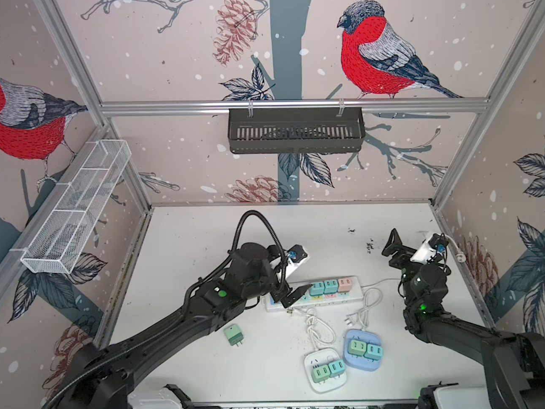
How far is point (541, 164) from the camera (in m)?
0.749
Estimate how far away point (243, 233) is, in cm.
59.0
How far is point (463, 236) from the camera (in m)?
1.108
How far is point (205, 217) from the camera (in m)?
1.201
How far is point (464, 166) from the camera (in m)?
1.100
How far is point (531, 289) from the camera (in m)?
0.796
